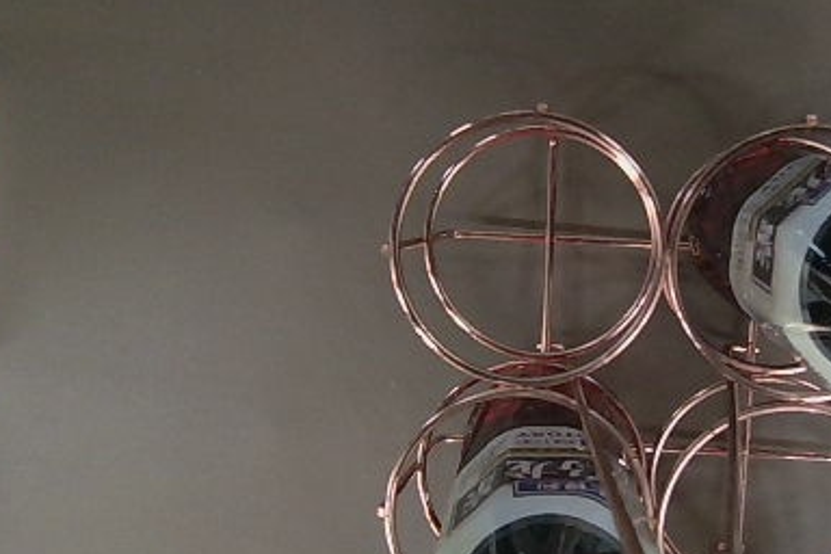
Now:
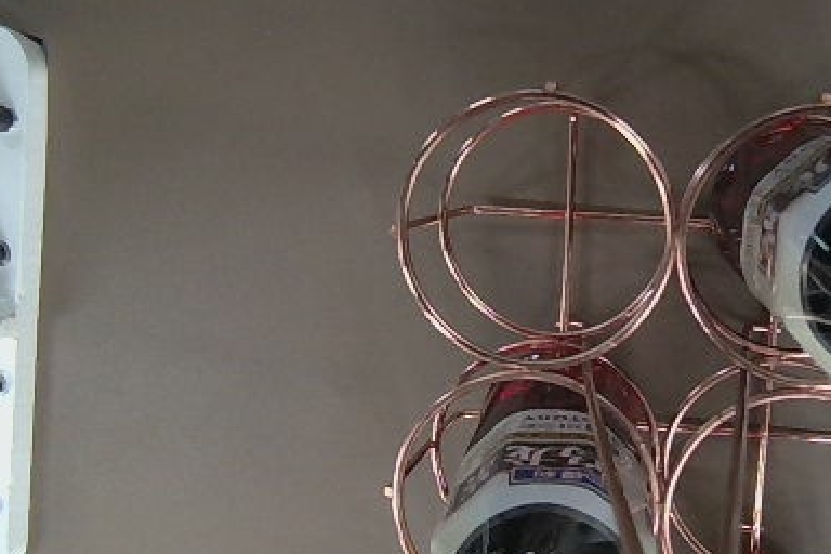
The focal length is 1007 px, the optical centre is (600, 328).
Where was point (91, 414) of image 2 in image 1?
[26, 444]
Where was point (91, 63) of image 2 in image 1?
[25, 99]
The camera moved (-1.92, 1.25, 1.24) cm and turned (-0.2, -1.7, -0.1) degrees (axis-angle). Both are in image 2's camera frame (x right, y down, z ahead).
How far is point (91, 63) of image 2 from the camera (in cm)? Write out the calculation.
In image 1: (25, 99)
Lens distortion: small
With the camera's turn undone = (25, 99) rotated by (0.2, 1.7, 0.1) degrees = (64, 98)
Shift in y = 98 - 63 = 35 px
Pixels from centre = 98 - 328 = -230 px
Depth = (focal length * move down - pixels from centre * move ahead) / shift = (1007 * 1.25 - (-230) * 1.24) / 35 = (1258.75 - (-285.2)) / 35 = 1543.95 / 35 = 44.1 cm
